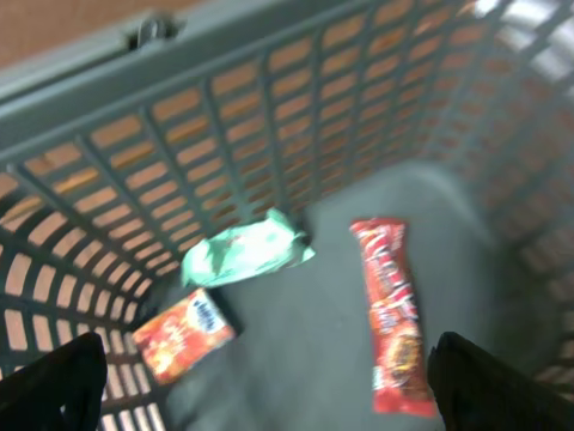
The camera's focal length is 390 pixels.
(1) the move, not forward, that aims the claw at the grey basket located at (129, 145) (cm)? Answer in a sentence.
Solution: In the plane at right angles to the fingers, the tool must move to align with the grey basket by 8.0 cm to the left and 0.9 cm up.
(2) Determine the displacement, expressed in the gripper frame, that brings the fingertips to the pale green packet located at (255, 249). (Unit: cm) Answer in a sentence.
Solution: The hand-frame displacement from the fingertips to the pale green packet located at (255, 249) is 1.1 cm to the left, 10.9 cm down and 23.1 cm forward.
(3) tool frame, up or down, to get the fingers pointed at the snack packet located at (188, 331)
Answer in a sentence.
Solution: For pointing at the snack packet located at (188, 331), the required vertical shift in the gripper frame is down.
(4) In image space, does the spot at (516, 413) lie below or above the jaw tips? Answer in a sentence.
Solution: The spot at (516, 413) appears below the jaw tips in the camera image.
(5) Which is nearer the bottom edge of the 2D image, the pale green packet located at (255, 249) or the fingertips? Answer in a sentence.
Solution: The fingertips are closer to the bottom edge than the pale green packet located at (255, 249).
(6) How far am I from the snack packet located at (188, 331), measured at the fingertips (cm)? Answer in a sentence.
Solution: Measured at the fingertips, my distance to the snack packet located at (188, 331) is 26.3 cm.
